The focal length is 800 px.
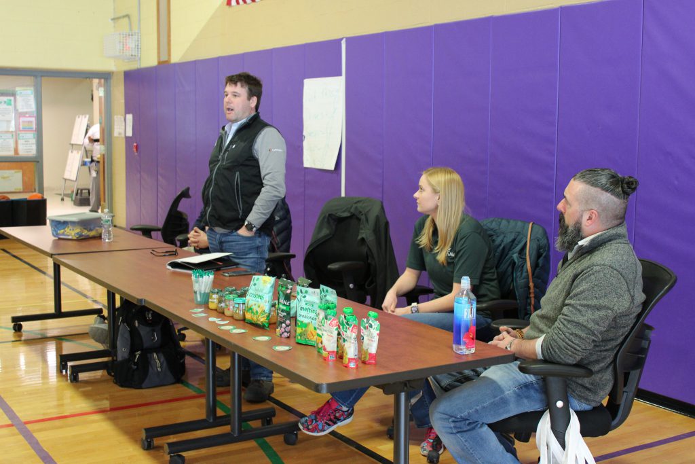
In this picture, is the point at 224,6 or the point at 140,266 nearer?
the point at 140,266

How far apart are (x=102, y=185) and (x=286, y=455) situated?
9.13 meters

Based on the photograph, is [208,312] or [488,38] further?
[488,38]

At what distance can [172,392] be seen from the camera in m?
4.26

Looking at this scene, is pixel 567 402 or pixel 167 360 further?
pixel 167 360

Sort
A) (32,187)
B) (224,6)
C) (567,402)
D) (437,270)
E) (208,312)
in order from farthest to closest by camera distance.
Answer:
(32,187), (224,6), (437,270), (208,312), (567,402)

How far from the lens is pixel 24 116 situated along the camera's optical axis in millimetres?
10555

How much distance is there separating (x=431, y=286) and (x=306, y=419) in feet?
6.76

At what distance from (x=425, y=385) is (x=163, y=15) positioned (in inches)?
294

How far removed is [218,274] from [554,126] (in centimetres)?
201

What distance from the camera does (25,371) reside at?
461 centimetres

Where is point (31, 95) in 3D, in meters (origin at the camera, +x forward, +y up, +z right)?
(10.56, 1.80, -4.18)

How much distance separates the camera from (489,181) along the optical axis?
480 cm

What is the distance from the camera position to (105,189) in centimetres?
1157

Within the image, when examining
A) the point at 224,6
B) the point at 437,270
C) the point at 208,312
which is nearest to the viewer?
the point at 208,312

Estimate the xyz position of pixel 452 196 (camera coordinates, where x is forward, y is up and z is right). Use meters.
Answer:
(3.70, 0.16, 0.49)

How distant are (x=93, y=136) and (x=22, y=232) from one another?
7663 millimetres

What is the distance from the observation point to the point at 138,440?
140 inches

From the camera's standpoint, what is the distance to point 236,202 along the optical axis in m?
4.29

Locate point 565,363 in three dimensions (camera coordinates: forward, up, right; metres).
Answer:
(2.56, -0.42, 0.70)

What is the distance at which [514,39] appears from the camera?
4605 mm

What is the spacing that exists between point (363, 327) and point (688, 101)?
226cm

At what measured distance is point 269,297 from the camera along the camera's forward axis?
2906 mm
